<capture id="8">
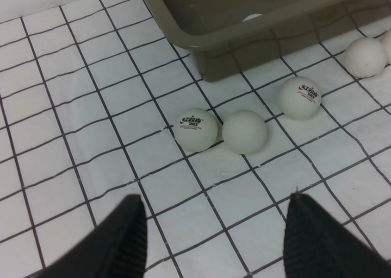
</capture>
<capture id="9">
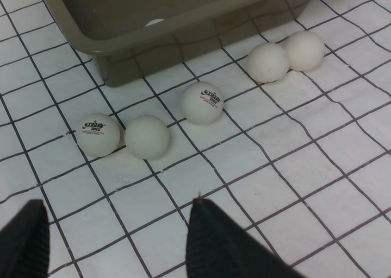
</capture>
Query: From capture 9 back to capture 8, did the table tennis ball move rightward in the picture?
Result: yes
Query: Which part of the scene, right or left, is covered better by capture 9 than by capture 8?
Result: right
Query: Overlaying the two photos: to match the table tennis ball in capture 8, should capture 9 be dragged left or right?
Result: right
